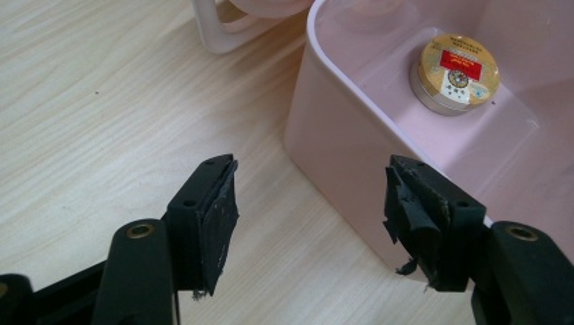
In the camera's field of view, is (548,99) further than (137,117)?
Yes

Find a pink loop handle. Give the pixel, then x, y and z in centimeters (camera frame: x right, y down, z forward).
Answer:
(217, 34), at (-5.2, -9.5, 21.8)

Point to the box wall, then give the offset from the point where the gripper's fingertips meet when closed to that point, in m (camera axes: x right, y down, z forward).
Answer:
(332, 149), offset (0.015, -0.014, 0.045)

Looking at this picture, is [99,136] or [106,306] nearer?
[106,306]

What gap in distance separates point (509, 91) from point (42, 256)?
0.400m

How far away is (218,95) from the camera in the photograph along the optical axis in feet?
0.787

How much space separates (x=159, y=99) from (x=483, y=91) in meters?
0.266

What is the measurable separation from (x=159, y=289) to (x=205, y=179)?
35 mm

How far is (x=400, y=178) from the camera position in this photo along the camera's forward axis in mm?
88

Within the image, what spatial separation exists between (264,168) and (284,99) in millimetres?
63

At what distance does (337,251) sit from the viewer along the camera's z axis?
214 mm

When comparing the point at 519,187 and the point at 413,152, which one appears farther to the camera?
the point at 519,187

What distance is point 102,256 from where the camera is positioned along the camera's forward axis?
0.194 m

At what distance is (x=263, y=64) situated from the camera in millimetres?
254

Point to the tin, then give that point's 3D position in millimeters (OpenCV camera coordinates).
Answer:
(456, 73), at (143, -75, 246)

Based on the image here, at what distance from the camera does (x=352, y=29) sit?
249mm

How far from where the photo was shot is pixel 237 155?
0.744 ft

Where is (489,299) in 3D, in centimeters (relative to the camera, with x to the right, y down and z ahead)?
(4.4, 3.0, 6.3)

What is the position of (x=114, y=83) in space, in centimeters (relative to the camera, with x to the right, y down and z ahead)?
(-13.7, -6.3, 23.2)

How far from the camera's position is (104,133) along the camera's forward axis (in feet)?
0.718
